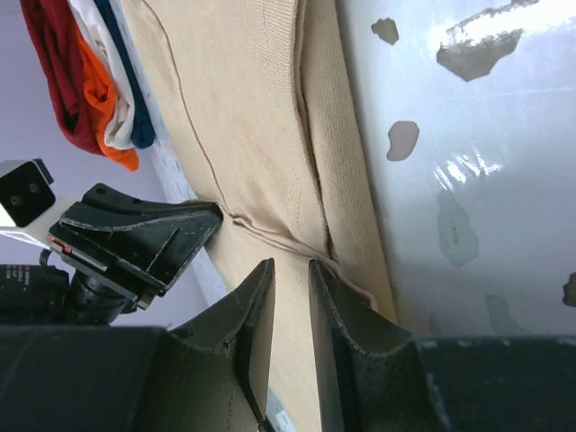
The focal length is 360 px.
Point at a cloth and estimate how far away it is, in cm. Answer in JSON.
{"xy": [49, 18], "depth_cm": 44.0}
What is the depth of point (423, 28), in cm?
7.1
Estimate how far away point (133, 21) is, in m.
0.23
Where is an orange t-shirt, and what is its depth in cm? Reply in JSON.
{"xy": [99, 90], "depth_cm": 45.6}
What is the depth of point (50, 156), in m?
0.68
